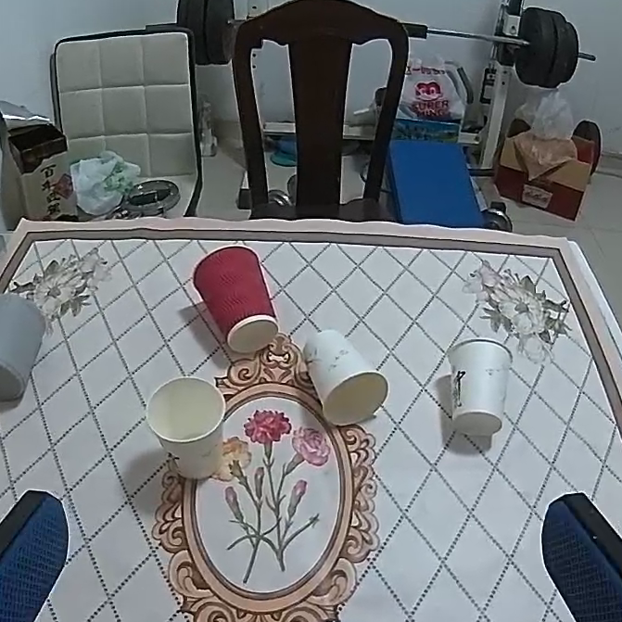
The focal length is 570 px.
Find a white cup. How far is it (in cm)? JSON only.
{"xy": [345, 375], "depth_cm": 56.3}
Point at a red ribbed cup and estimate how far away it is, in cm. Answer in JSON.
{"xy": [234, 298], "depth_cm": 64.6}
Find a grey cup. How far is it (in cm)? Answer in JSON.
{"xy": [3, 347], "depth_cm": 57.9}
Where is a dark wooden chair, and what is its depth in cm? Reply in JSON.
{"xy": [319, 112], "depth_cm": 132.5}
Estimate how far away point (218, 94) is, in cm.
231.4
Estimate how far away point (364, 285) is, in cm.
76.0
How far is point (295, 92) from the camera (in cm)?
130.1
